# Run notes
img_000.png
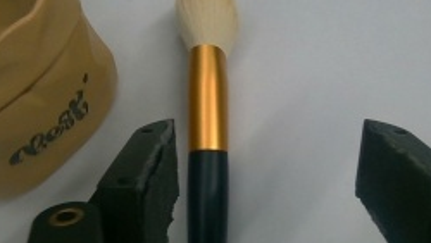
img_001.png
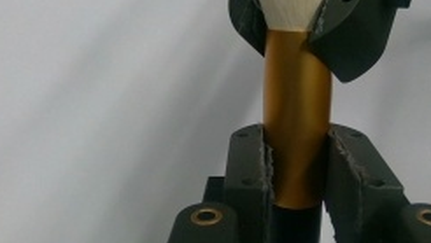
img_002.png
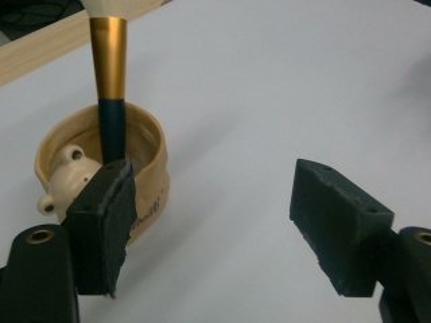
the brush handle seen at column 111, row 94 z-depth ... 18 cm
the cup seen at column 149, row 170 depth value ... 17 cm
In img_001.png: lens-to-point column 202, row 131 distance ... 24 cm
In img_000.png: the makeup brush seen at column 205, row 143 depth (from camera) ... 15 cm
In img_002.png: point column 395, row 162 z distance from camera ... 30 cm
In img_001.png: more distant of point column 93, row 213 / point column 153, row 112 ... point column 153, row 112
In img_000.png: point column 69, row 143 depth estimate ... 15 cm
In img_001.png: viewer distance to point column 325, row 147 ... 9 cm
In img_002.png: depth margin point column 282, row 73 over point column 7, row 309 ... 31 cm
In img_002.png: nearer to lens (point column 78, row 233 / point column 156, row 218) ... point column 78, row 233
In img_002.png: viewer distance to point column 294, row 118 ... 31 cm
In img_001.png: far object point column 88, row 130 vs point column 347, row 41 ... point column 88, row 130
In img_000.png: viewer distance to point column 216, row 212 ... 15 cm
